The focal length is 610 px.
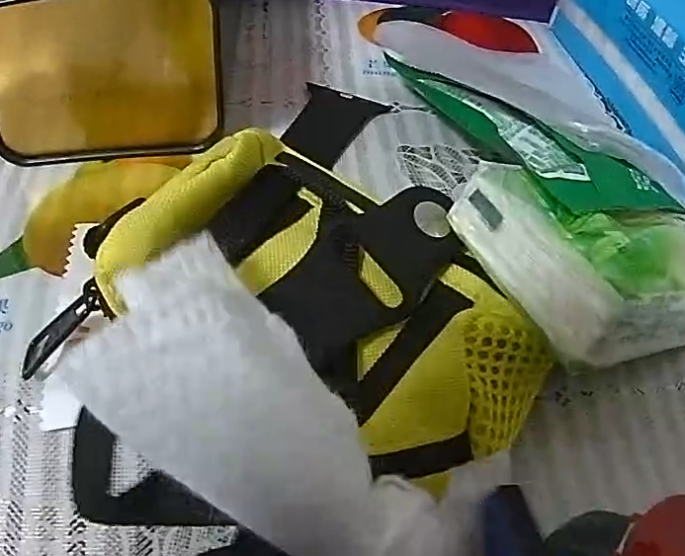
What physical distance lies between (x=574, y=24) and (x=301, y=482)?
0.812 ft

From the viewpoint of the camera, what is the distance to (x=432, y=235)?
14.2cm

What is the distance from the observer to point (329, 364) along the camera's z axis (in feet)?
0.41

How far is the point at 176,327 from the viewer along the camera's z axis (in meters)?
0.09

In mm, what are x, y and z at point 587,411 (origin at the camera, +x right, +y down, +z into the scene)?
(63, 33, 144)

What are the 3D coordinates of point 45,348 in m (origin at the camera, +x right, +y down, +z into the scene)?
(-0.074, 0.016, 0.138)

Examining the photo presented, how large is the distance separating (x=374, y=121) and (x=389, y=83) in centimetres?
2.7

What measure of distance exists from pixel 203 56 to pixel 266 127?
42 mm

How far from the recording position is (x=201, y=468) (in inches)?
3.34

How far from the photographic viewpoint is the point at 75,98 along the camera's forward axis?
0.556 feet

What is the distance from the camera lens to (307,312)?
13.0 cm

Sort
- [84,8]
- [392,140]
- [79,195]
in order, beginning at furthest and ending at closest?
[392,140], [79,195], [84,8]

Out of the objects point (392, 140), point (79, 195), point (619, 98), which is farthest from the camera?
point (619, 98)

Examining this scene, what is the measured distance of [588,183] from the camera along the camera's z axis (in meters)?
0.14

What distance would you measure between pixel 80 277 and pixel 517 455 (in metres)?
0.12

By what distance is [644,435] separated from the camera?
5.53 inches

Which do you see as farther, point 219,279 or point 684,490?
point 684,490

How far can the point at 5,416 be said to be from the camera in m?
0.13

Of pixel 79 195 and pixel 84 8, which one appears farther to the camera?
pixel 79 195

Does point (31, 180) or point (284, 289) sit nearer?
point (284, 289)

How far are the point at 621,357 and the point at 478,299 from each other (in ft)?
0.13

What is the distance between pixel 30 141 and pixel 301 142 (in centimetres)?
9.2

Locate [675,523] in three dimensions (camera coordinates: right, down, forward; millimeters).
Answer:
(82, 60, 125)
